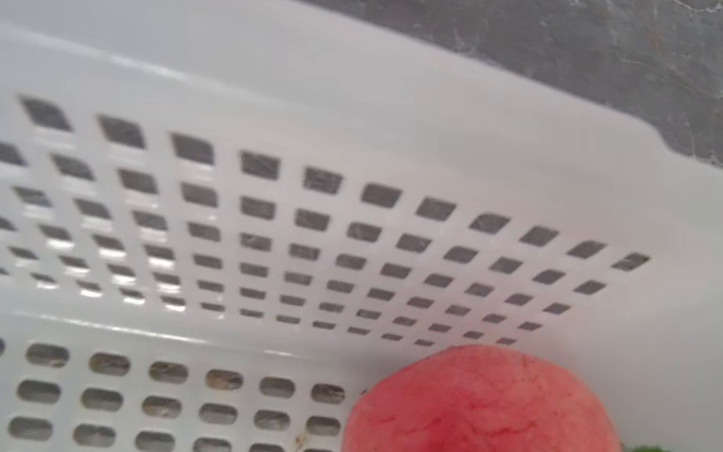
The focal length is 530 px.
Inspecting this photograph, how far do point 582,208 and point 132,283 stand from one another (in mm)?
110

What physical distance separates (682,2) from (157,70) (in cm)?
24.4

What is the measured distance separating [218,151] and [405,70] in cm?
3.1

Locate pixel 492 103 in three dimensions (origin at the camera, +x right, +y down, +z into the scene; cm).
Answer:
(2.0, -1.7, 8.2)

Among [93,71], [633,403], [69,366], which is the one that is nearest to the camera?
[93,71]

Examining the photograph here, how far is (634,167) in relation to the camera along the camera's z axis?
0.09m

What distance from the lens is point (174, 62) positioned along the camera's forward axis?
0.245ft

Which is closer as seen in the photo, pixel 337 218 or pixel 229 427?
pixel 337 218

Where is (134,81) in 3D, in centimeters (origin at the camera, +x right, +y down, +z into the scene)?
(-2.9, -1.7, 7.7)

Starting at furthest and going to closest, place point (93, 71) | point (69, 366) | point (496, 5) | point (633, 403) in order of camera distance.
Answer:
point (496, 5) > point (69, 366) > point (633, 403) > point (93, 71)

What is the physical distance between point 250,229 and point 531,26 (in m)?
0.15

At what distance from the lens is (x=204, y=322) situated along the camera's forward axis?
0.16 m

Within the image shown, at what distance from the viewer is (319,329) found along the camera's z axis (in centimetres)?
15.4

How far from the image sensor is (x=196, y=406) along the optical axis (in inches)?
6.25

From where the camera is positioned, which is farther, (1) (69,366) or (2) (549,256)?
(1) (69,366)

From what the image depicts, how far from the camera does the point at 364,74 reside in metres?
0.08

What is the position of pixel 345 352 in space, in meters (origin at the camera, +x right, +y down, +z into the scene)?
(-0.005, 0.038, 0.166)

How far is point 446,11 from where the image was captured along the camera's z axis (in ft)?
0.68

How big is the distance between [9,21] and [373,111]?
1.78 inches

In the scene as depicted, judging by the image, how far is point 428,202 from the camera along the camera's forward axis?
9.2 cm

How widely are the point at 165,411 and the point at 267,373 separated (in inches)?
1.24

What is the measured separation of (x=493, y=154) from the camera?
0.268ft

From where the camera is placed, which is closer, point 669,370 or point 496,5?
point 669,370
